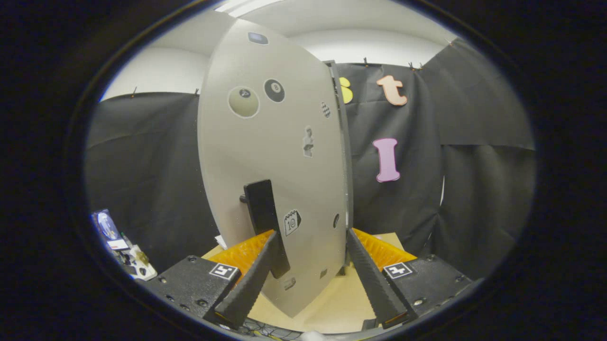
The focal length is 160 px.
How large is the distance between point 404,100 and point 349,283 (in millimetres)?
1254

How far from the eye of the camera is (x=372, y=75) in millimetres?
807

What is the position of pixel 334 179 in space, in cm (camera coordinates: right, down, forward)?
(6.3, 0.7, 37.3)

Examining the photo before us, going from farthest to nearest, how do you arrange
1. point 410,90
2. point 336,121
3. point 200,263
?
point 410,90 > point 336,121 > point 200,263

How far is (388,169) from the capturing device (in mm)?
882

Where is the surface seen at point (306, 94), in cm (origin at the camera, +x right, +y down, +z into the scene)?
(-0.4, -19.1, 27.3)

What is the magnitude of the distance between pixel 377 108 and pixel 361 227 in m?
0.933

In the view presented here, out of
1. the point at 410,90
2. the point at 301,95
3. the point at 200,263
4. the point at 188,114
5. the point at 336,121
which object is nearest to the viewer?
the point at 200,263

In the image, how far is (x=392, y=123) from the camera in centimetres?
83.9

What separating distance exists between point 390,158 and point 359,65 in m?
0.829

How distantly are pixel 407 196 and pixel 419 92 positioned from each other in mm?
893

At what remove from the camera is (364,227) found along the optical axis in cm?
100.3

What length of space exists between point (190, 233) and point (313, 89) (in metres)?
1.325

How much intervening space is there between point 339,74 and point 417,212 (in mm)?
1280

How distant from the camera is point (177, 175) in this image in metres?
0.863

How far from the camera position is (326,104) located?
34.0cm

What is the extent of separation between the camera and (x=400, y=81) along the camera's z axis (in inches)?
29.94

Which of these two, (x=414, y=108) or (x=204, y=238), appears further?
(x=204, y=238)

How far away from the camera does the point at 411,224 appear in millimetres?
923

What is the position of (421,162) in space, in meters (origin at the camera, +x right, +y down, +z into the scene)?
(0.762, -0.112, 0.837)

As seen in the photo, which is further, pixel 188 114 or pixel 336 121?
pixel 188 114

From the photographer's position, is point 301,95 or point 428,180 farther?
point 428,180

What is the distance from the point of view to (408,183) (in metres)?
0.882
